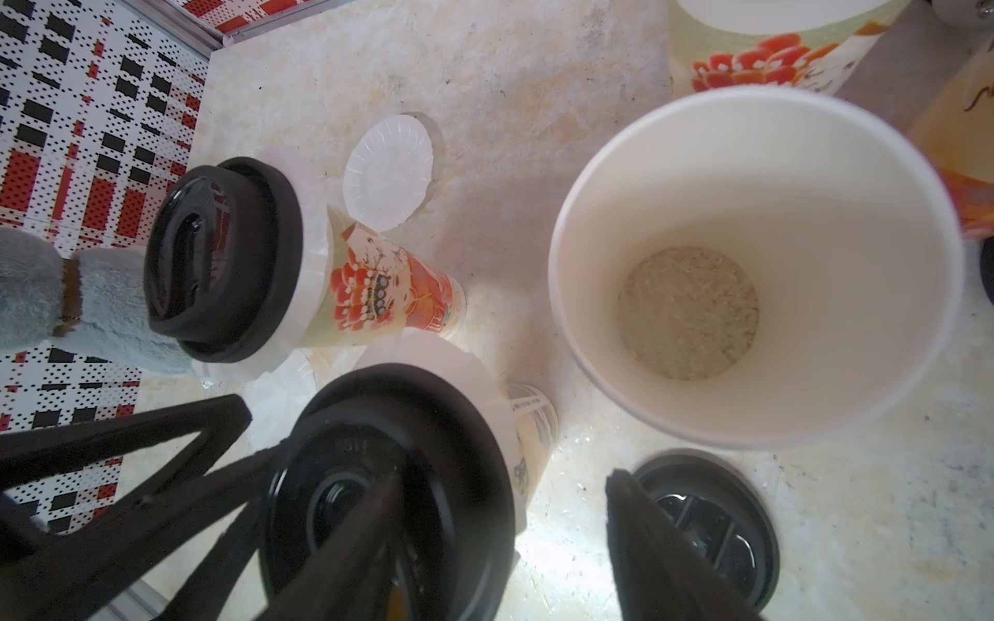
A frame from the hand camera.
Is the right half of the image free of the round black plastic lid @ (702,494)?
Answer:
No.
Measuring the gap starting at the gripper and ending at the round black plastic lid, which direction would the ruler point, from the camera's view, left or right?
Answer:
Right.
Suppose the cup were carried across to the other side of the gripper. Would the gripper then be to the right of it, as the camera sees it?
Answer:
Yes.
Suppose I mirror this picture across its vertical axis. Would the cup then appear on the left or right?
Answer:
Left.
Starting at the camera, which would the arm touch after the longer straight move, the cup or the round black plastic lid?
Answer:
The round black plastic lid.
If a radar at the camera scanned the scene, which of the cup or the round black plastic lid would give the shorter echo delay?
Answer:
The cup.
